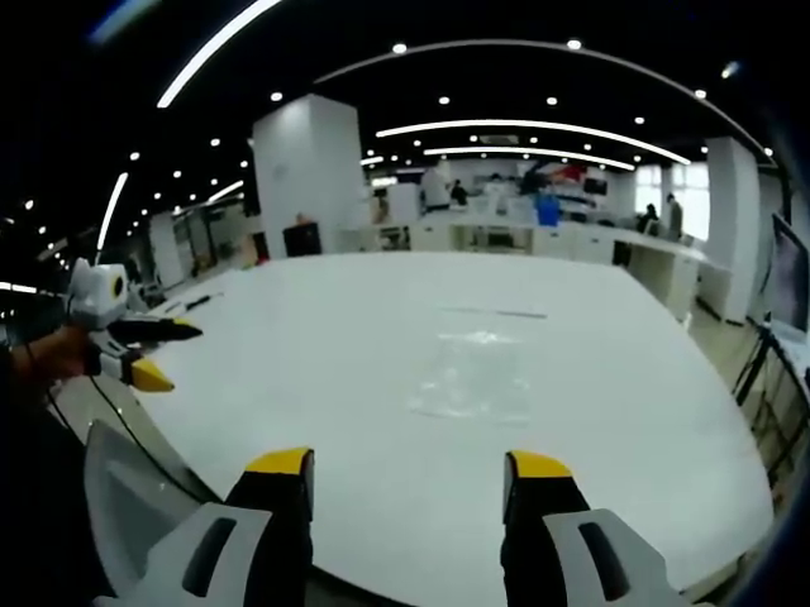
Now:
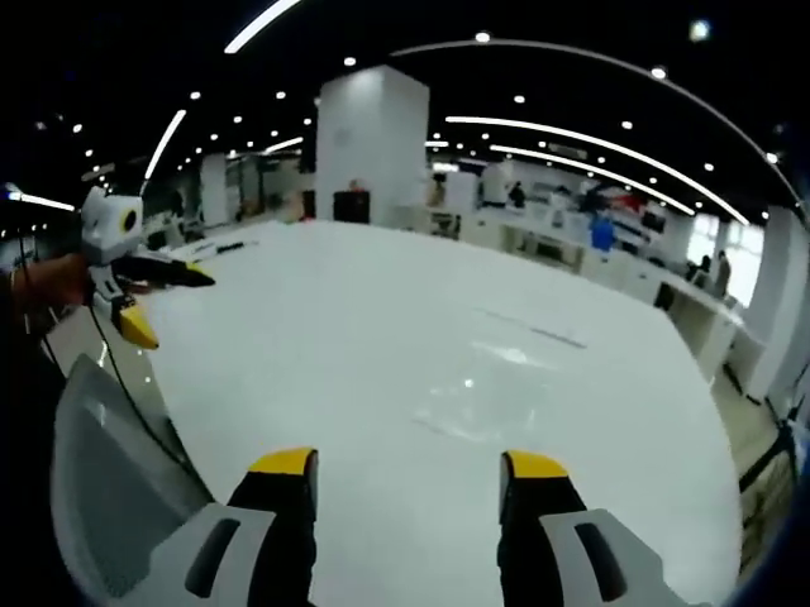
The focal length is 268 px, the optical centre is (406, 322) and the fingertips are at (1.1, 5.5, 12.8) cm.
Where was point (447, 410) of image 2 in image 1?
[433, 397]
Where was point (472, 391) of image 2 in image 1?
[455, 377]
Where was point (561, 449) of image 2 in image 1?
[552, 412]
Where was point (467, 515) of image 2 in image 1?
[469, 489]
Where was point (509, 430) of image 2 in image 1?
[496, 401]
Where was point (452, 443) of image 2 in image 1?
[445, 423]
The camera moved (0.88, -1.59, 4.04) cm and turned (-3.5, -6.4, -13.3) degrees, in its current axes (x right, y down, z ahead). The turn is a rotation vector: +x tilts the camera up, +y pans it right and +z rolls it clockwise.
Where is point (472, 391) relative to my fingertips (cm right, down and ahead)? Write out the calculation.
In image 1: (455, 377)
Lens distortion: too large to triangulate
Depth ≈ 36.0 cm
Right of the camera ≈ 9.3 cm
Down from the camera ≈ 9.7 cm
From the fingertips = (right, down, depth) - fingertips = (9.3, 9.7, 36.0) - (1.1, 5.5, 12.8) = (8.2, 4.2, 23.2) cm
Would closing now pinch that exact spot? no
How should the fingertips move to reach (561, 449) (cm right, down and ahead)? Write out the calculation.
In image 1: (552, 412)
Lens distortion: too large to triangulate
Depth ≈ 26.7 cm
Right of the camera ≈ 19.3 cm
Down from the camera ≈ 15.9 cm
From the fingertips = (right, down, depth) - fingertips = (19.3, 15.9, 26.7) - (1.1, 5.5, 12.8) = (18.2, 10.4, 13.9) cm
Would closing now pinch that exact spot? no
